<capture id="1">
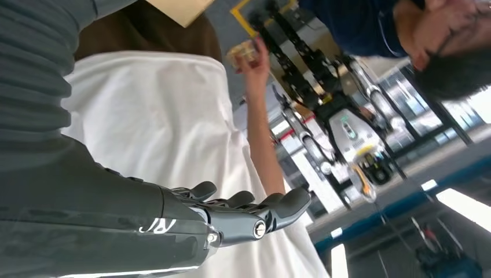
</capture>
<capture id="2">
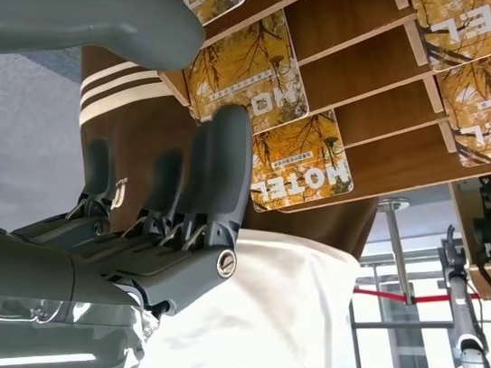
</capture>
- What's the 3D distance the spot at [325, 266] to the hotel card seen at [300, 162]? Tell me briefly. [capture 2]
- It comes to 28.6 cm.
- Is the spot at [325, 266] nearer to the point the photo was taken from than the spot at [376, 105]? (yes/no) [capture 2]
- no
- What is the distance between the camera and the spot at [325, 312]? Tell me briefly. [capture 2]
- I'd estimate 44.4 cm.
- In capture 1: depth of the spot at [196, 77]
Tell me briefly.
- Approximately 46.4 cm.
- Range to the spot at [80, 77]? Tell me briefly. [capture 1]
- Estimated at 32.8 cm.
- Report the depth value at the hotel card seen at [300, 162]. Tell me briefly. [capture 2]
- Its depth is about 18.5 cm.
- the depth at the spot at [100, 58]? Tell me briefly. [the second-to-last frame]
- That's 35.0 cm.
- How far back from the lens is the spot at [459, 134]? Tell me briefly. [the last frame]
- The depth is 15.5 cm.
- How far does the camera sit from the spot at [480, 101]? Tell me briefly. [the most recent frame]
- Roughly 15.1 cm from the viewpoint.
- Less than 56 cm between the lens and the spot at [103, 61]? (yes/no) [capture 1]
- yes
